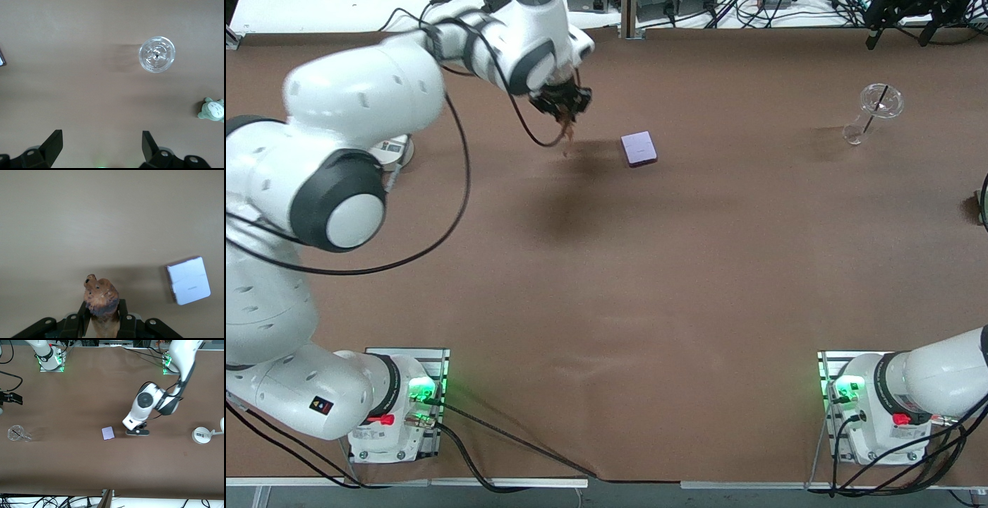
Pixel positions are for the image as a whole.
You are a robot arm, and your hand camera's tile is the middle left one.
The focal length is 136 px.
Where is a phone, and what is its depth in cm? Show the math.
Pixel: (189, 280)
Opposite edges: (182, 260), (194, 301)
Apparent size = sqrt((194 - 182)**2 + (301 - 260)**2) = 43 px
Actual size ~ 8.8 cm
Distance = focal length * actual size / apparent size = 136 * 8.8 / 43 = 27.8 cm
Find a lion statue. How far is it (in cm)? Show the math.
Pixel: (100, 297)
Opposite edges: (85, 306), (117, 305)
Apparent size = sqrt((117 - 85)**2 + (306 - 305)**2) = 32 px
Actual size ~ 3.3 cm
Distance = focal length * actual size / apparent size = 136 * 3.3 / 32 = 14.0 cm
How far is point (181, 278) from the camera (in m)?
0.274
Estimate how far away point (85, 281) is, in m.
0.154
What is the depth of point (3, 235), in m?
0.275
